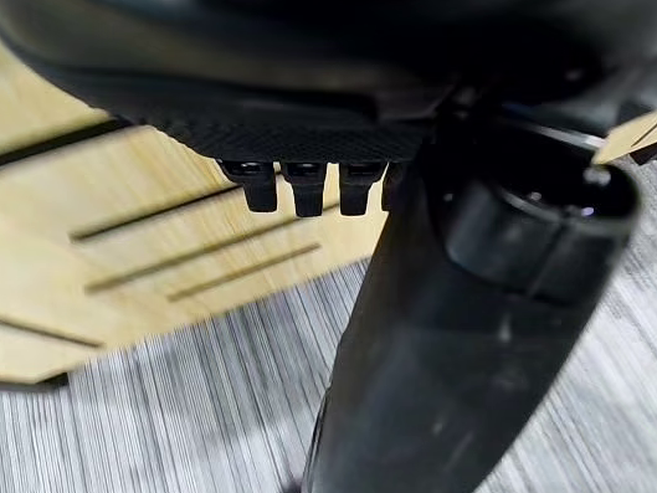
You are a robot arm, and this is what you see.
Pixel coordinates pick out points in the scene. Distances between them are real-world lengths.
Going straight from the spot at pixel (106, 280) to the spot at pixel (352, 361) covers 34.0 centimeters.
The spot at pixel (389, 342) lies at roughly 6.6 centimeters from the camera.
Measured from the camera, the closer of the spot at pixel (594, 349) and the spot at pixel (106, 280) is the spot at pixel (106, 280).
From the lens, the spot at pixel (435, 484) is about 7.8 centimeters away.
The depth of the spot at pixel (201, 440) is 57.7 centimeters.
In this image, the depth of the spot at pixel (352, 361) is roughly 7.7 centimeters.
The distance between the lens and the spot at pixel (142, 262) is 34.5 centimeters.
